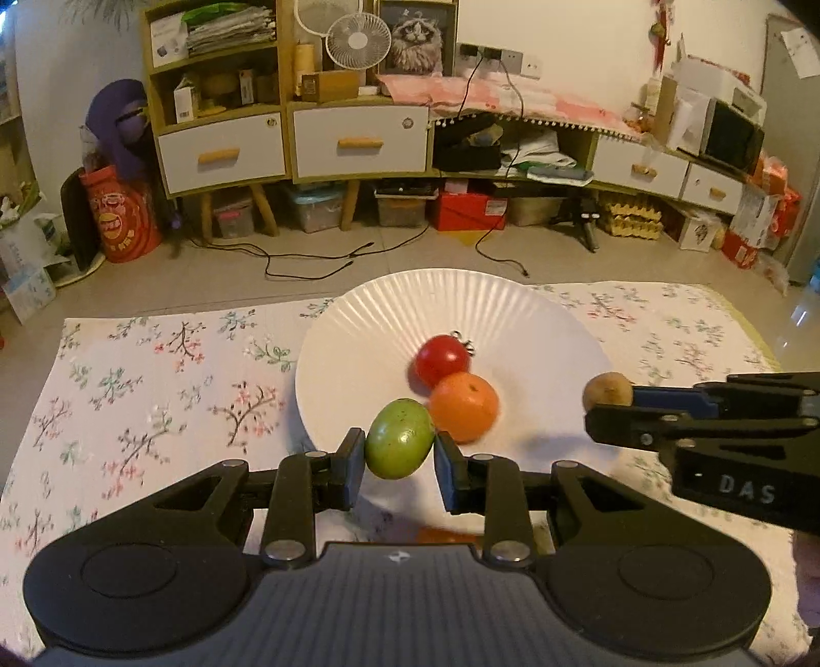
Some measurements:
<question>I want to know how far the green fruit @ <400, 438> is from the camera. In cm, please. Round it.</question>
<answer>Approx. 14 centimeters</answer>
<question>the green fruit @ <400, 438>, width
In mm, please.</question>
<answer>Approx. 24 millimeters</answer>
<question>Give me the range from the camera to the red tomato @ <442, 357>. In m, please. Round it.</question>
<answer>Approx. 0.24 meters</answer>
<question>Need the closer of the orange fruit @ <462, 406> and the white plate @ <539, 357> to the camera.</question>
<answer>The orange fruit</answer>
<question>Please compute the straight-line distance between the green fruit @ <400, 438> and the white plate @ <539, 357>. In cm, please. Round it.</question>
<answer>Approx. 17 centimeters</answer>
